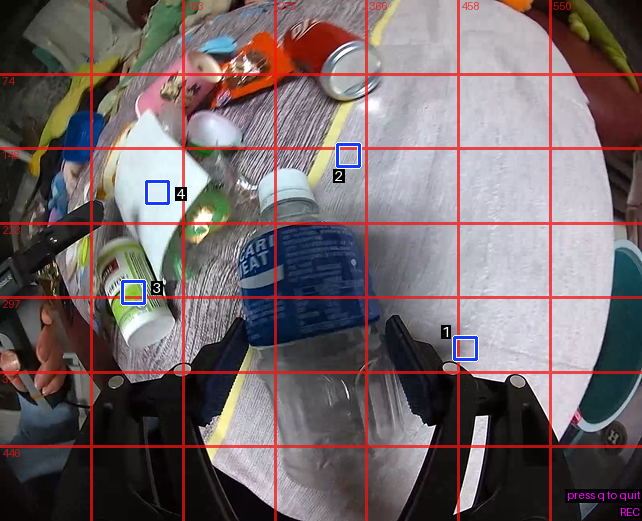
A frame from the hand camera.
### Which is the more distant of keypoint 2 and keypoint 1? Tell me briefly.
keypoint 2

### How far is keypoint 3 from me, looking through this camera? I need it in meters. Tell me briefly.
The camera is 0.153 metres from keypoint 3.

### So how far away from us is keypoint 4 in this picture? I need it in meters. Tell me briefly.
It's about 0.144 metres away.

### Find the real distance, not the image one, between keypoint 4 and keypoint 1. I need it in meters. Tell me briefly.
roughly 0.224 metres

